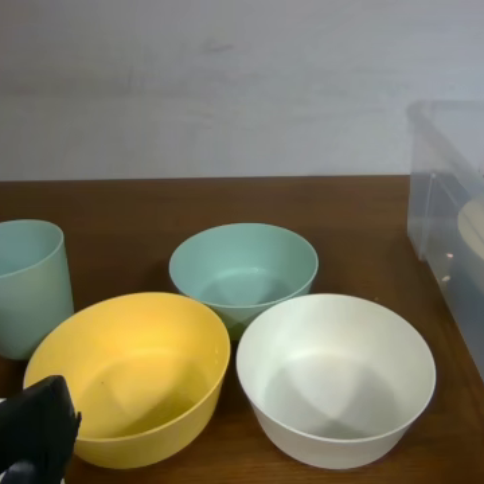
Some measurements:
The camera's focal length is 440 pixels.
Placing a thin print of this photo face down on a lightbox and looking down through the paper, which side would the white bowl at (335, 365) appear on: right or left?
Left.
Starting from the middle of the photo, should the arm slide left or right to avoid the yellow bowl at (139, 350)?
Right.
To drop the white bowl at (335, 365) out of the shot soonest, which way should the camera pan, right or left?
Left.
